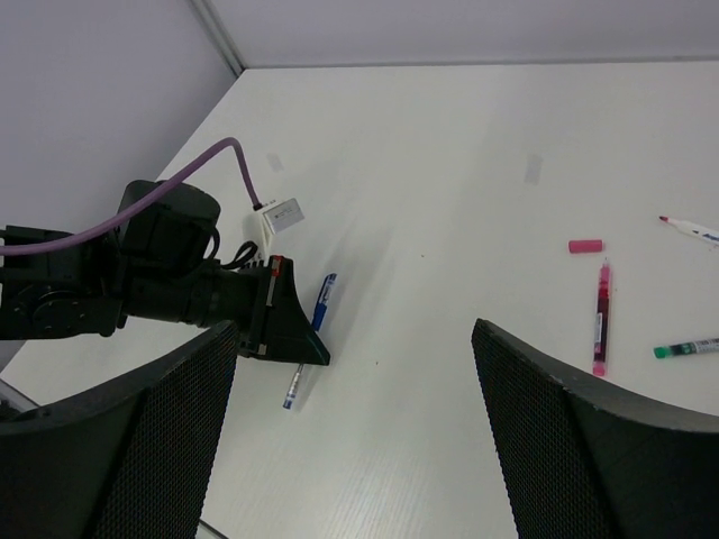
If things can only be pushed leftward in the camera's view, which of the blue pen at (320, 308) or the translucent red stick pen at (604, 274) should be pushed to widen the gap between them?
The blue pen
Were the wrist camera rolled upside down about its lens axis, would the translucent red stick pen at (604, 274) show up to the right or left of the blue pen at (320, 308)?
Left
